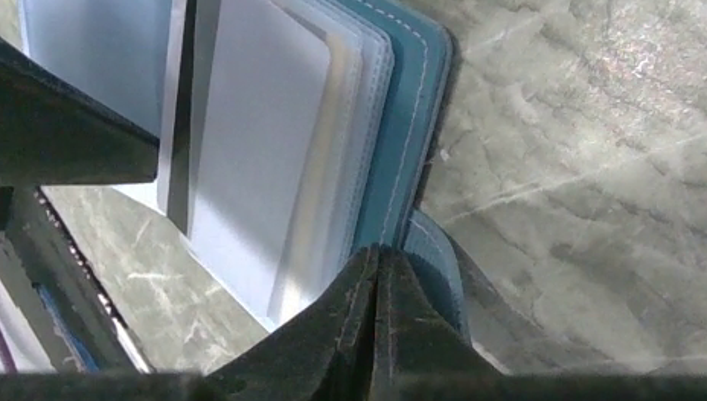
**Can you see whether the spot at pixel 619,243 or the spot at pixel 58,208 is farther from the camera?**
spot at pixel 58,208

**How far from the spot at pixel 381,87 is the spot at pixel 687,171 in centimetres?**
6.0

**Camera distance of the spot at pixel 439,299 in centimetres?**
14.4

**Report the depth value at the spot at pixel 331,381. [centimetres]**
7.6

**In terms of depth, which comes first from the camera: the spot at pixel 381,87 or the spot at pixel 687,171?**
spot at pixel 687,171

